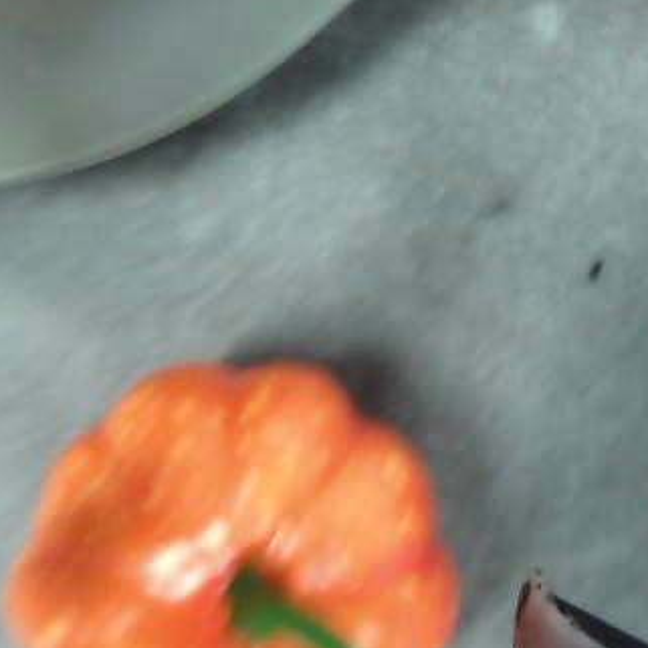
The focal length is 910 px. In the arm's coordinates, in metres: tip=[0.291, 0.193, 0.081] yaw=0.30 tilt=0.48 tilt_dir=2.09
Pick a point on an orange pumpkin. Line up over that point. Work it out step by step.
Orange pumpkin: pixel (233, 594)
Spot straight below the gripper: (214, 594)
Gap right in the picture: about 0.003 m
Gap up in the picture: about 0.000 m
Picture right, in the arm's axes = (cos(yaw), sin(yaw)) = (cos(0.30), sin(0.30)) = (0.955, 0.296)
Picture up, in the arm's axes = (-sin(yaw), cos(yaw)) = (-0.296, 0.955)
Move = gap right * picture right + gap up * picture up = 0.003 * (0.955, 0.296) + 0.000 * (-0.296, 0.955) = (0.003, 0.001) m
Goal = tip + move = (0.291, 0.193) + (0.003, 0.001) = (0.294, 0.194) m
Length of the move = sqrt(0.003^2 + 0.001^2) = 0.003 m
Lined up before moving (within 0.02 m)? 0.003 < 0.02, so yes
